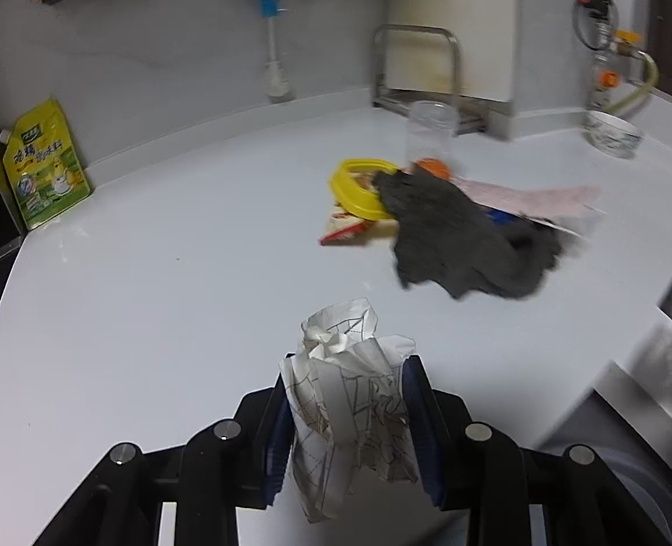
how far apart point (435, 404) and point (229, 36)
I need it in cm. ~58.0 cm
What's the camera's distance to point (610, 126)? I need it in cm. It's 42.2 cm away.
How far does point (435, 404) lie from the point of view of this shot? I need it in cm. It's roughly 8.4 cm from the lens.
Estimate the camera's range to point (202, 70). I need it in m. Its depth is about 0.464 m.
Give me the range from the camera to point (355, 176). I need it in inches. About 11.8 in from the camera.
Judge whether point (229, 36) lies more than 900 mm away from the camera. no
